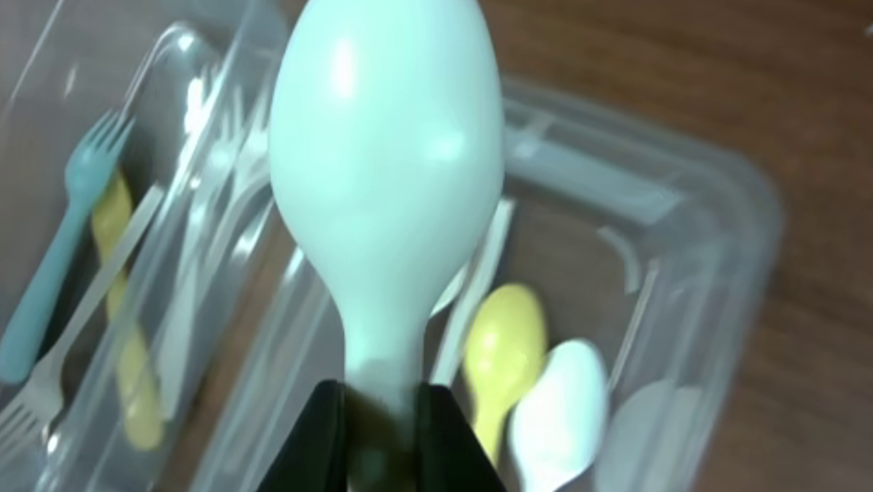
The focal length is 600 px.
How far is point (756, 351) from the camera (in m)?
0.25
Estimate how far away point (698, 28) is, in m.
0.28
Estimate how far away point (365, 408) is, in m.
0.09
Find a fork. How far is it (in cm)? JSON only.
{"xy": [100, 146], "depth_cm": 31.9}
